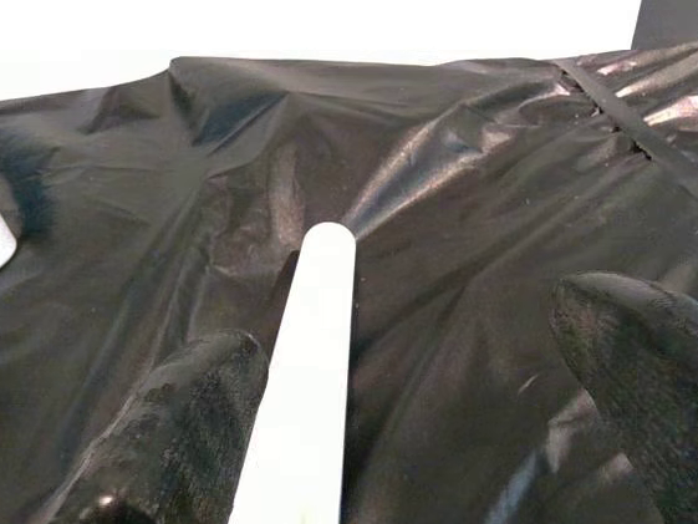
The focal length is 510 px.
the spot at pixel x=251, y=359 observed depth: 0.09 meters
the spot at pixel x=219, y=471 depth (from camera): 0.07 meters
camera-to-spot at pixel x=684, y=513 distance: 0.07 meters
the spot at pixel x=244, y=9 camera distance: 0.49 meters
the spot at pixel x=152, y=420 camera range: 0.07 meters
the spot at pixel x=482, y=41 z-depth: 0.49 meters
